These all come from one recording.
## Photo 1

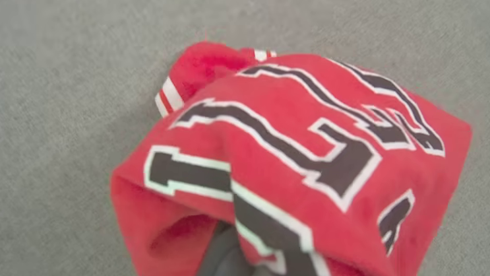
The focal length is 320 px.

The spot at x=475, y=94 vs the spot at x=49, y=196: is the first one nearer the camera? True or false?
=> False
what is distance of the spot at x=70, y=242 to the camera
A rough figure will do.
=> Approx. 0.20 metres
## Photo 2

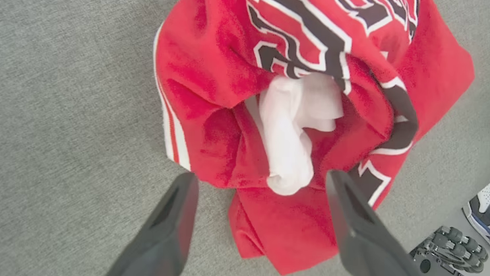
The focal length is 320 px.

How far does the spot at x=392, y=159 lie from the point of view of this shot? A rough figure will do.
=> Approx. 0.14 metres
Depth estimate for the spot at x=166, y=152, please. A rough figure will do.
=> Approx. 0.18 metres
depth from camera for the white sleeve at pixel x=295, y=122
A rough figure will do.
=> Approx. 0.14 metres
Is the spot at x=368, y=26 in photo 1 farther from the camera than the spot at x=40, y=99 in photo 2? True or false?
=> True
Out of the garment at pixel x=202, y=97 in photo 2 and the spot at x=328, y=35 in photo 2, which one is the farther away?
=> The garment at pixel x=202, y=97 in photo 2
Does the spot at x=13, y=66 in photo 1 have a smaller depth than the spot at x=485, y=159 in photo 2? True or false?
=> True
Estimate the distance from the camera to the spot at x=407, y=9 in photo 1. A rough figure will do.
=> Approx. 0.27 metres
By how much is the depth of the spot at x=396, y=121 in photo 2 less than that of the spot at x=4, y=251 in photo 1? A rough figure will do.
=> 0.06 metres
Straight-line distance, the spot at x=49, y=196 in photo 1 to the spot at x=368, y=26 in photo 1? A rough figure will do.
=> Approx. 0.26 metres
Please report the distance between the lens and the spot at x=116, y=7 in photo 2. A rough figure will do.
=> Approx. 0.19 metres
